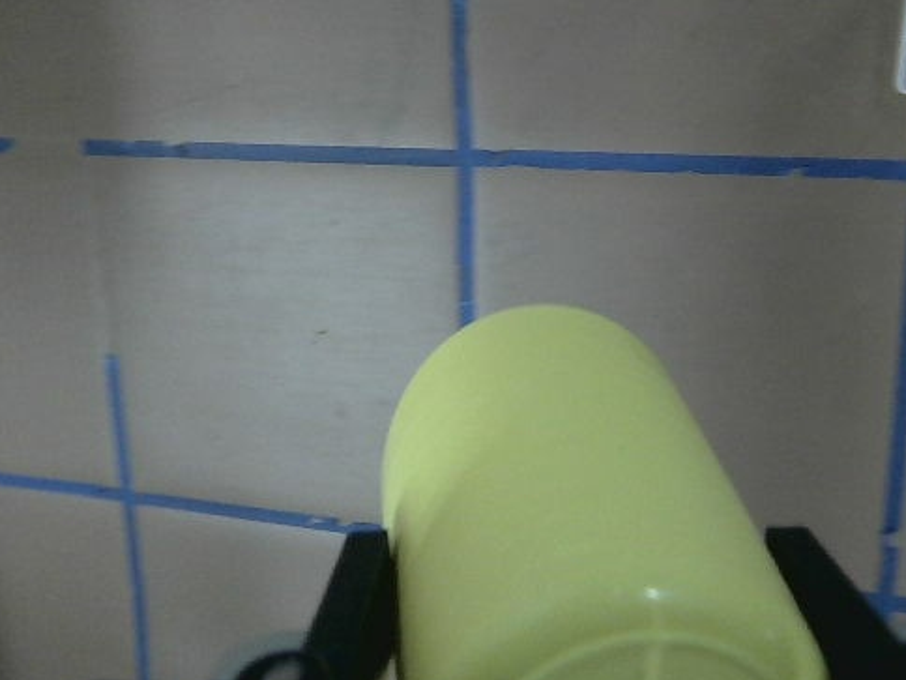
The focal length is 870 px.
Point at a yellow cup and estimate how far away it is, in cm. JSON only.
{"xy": [586, 562], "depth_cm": 11.2}
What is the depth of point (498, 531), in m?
0.123
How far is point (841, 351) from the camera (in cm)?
45.8
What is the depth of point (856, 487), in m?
0.470
